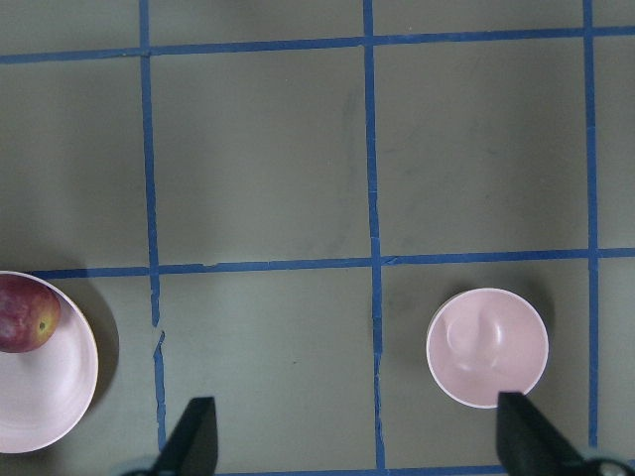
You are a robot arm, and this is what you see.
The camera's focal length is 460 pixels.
[INFO] approach-axis distance from fingertips to the apple: 11.1 in
[INFO] L/R offset from the jaws to the apple: 11.7 in to the left
